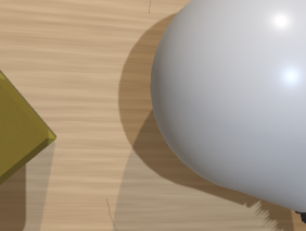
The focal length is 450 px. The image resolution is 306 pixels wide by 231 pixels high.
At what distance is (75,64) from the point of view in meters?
0.14

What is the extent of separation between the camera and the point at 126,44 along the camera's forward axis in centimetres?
13.8

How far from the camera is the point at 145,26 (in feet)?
0.46

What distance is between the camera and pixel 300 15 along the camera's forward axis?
9.4 cm

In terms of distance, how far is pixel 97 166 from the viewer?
136 mm

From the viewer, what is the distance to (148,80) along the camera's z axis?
0.458 feet
